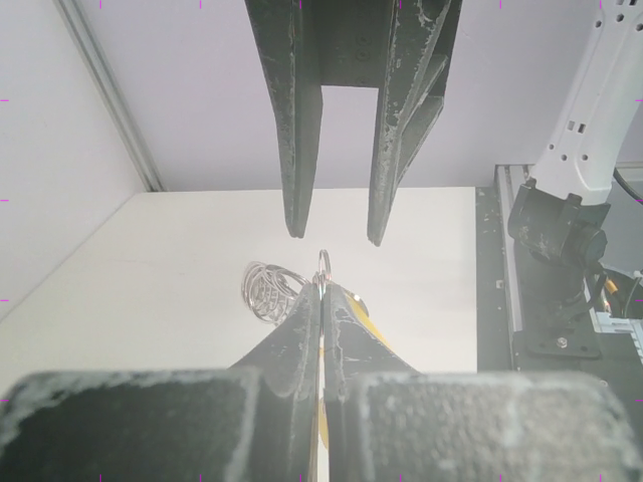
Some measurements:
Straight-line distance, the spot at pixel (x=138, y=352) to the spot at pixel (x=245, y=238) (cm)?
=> approximately 24.9 cm
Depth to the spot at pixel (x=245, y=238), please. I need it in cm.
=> approximately 73.1 cm
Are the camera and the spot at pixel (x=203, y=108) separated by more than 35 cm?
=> yes
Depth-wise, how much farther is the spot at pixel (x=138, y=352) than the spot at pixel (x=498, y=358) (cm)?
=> approximately 10.1 cm
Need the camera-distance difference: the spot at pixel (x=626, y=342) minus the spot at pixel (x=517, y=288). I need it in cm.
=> approximately -7.8 cm
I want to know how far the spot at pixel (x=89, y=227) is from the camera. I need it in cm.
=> approximately 83.3 cm
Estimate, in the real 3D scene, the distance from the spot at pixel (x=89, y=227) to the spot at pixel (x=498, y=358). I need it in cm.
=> approximately 75.0 cm
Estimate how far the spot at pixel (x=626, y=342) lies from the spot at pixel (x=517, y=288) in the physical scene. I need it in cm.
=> approximately 12.1 cm
